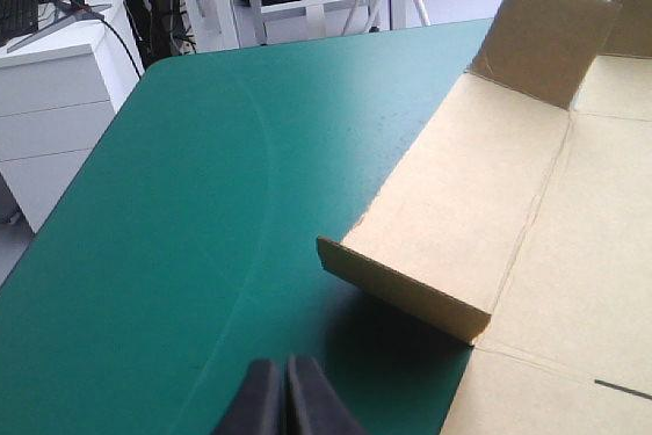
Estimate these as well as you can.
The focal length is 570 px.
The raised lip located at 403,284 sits 20.2 cm from the gripper's fingertips.
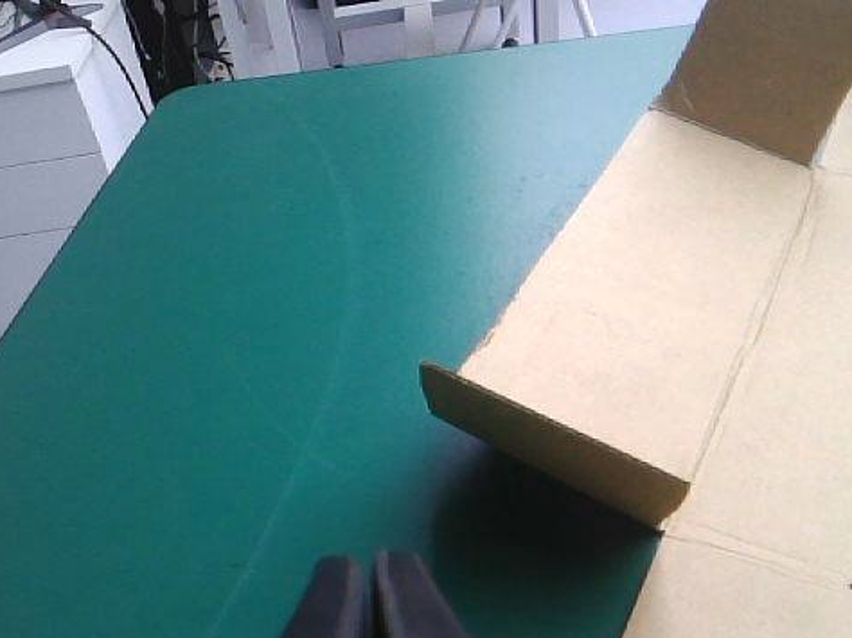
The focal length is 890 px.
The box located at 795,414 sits 29.7 cm from the gripper's fingertips.
